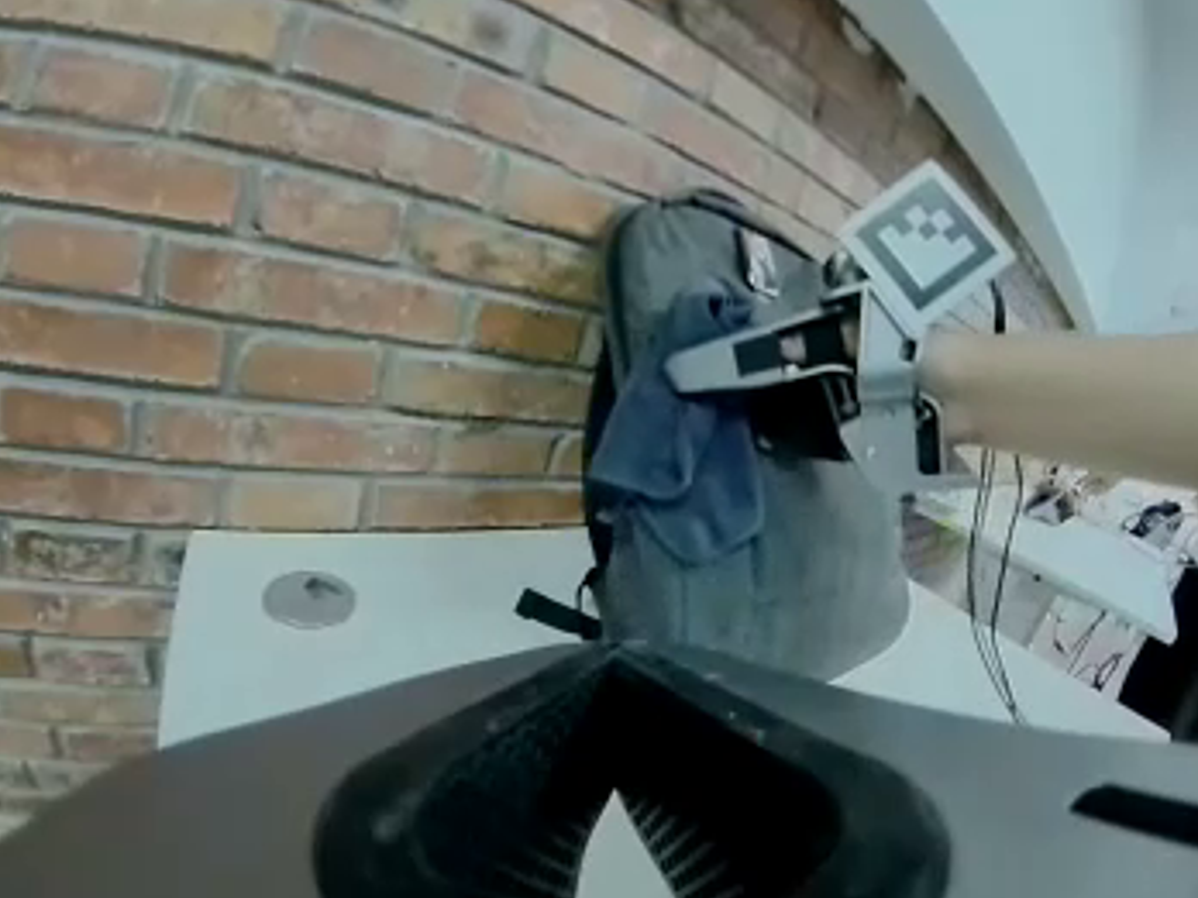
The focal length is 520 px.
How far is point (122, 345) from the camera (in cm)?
29.0
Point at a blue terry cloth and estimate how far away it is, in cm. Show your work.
Position in the image: (679, 466)
Edges: (604, 431), (748, 421)
Size in the image = √((748 − 604)² + (431 − 421)²) = 144 px
Physical size ≈ 8.9 cm
Depth = focal length × physical size / size in the image = 520 × 8.9 / 144 = 32.1 cm
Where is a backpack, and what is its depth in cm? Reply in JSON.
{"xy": [810, 600], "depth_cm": 31.4}
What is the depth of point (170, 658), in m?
0.236
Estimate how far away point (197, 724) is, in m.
0.206
